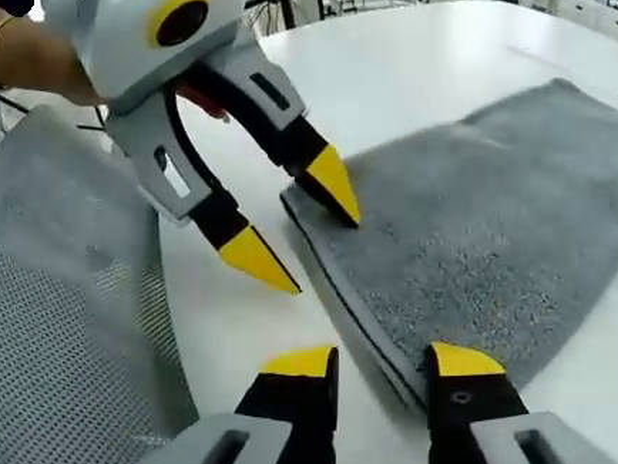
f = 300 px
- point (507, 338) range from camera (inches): 4.4
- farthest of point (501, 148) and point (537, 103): point (537, 103)
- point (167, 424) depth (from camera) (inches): 5.5
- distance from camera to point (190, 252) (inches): 8.7
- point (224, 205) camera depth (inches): 5.7
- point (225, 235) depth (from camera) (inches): 5.8
